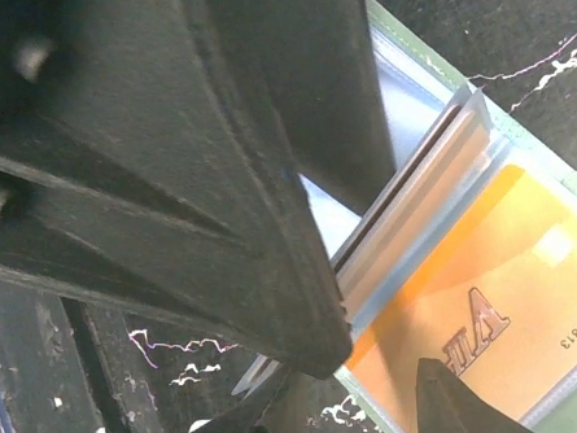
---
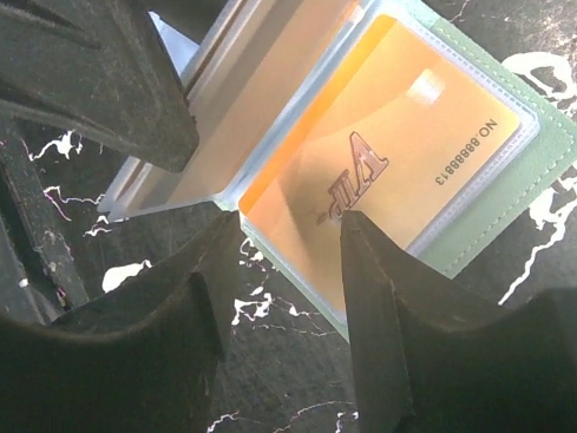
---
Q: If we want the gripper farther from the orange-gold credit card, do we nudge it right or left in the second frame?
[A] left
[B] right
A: [A]
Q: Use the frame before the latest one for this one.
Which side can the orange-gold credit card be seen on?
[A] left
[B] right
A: [B]
